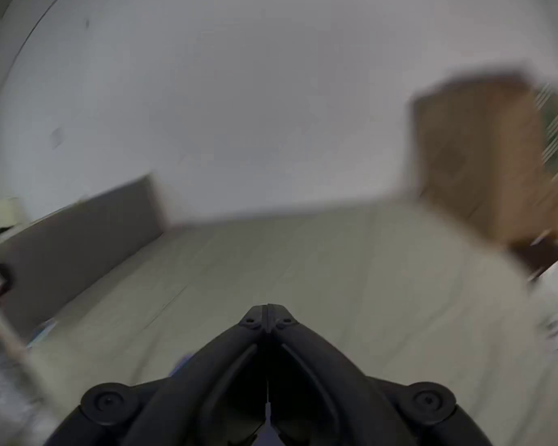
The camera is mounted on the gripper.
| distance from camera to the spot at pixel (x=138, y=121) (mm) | 1176 |
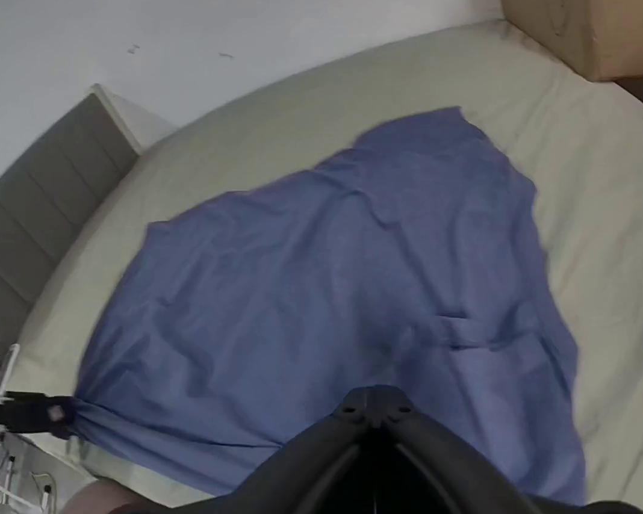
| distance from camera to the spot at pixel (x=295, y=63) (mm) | 1052 |
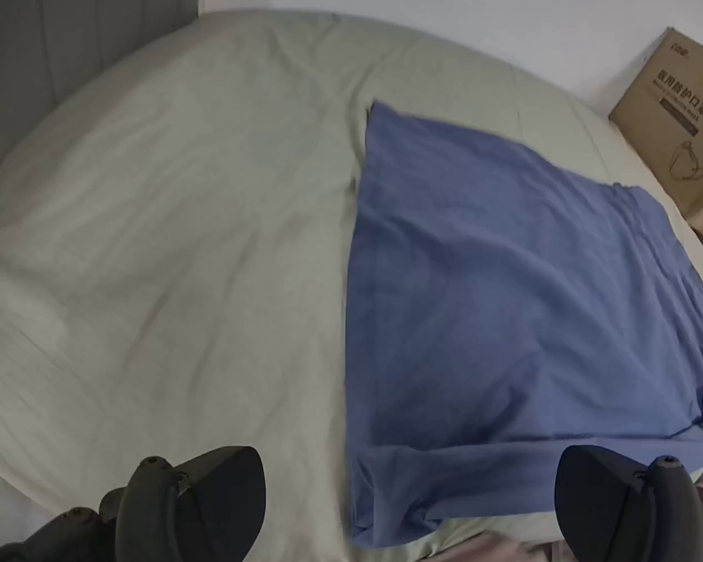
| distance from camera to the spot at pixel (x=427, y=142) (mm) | 341 |
